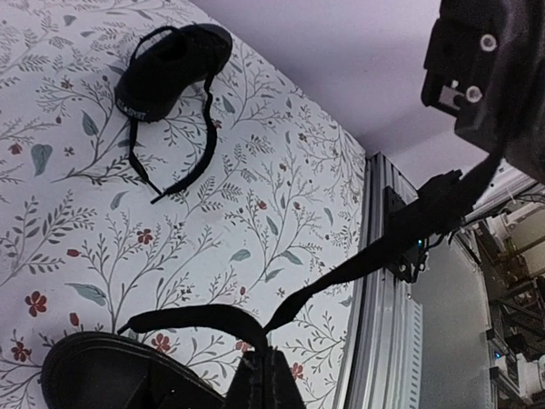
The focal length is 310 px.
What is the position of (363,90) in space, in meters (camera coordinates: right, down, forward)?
(0.185, -0.229, 0.578)

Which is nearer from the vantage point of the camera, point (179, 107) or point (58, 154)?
point (58, 154)

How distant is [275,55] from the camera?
1.843 feet

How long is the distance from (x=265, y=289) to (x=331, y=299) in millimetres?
92

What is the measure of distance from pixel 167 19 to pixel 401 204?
21.36 inches

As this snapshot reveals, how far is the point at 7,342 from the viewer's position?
133mm

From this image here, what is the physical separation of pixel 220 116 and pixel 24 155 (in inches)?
9.31

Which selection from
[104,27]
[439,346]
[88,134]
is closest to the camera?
[88,134]

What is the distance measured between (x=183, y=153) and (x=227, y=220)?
8.4 centimetres

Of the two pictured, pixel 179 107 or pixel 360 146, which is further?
pixel 360 146

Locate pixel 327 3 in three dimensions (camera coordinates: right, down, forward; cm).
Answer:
(10.3, -36.6, 47.8)

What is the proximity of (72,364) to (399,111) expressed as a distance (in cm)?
65.9

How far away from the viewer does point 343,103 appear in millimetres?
606

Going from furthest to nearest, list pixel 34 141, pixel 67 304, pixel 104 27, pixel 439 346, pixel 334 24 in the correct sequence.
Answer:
pixel 334 24 > pixel 439 346 > pixel 104 27 > pixel 34 141 > pixel 67 304

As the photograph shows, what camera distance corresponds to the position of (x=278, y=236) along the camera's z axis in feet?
1.104

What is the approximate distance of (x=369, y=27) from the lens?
491 mm

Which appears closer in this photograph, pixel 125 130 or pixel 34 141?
pixel 34 141

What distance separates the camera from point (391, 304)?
40.7cm

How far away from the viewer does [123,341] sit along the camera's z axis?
0.517ft

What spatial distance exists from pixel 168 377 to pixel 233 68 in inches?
17.22

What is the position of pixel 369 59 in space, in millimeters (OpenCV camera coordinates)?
(188, -278, 534)

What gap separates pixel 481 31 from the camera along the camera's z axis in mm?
92

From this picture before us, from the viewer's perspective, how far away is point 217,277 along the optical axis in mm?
264
